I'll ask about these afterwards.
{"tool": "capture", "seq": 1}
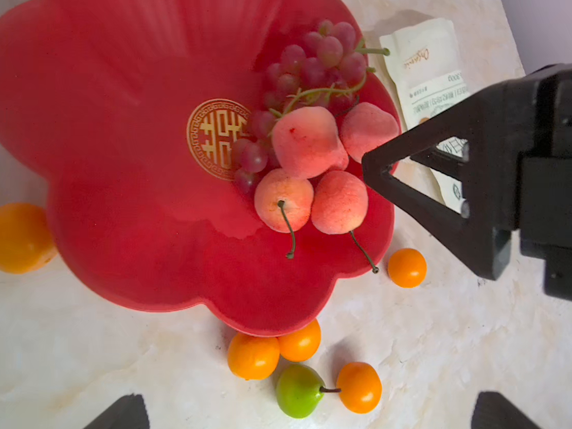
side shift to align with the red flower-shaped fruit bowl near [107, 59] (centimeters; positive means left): +11.7
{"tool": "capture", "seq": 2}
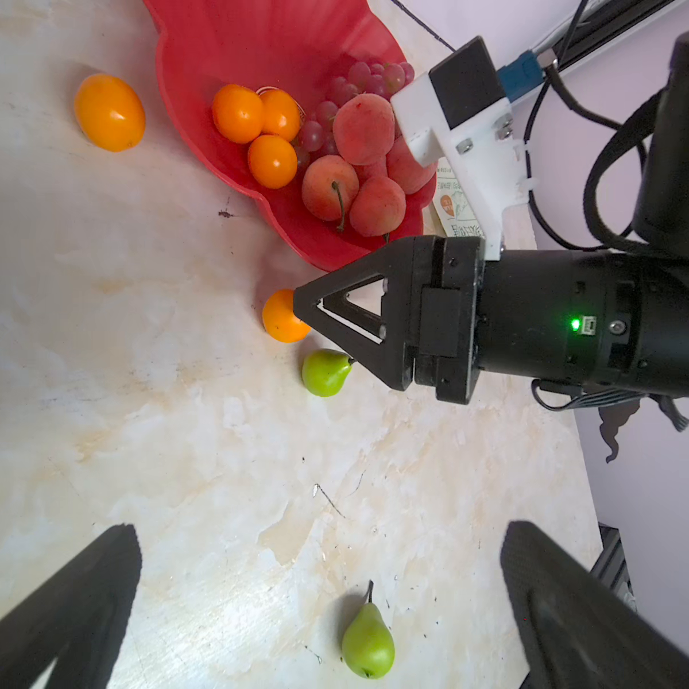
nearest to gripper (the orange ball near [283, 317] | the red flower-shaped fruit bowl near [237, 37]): orange ball
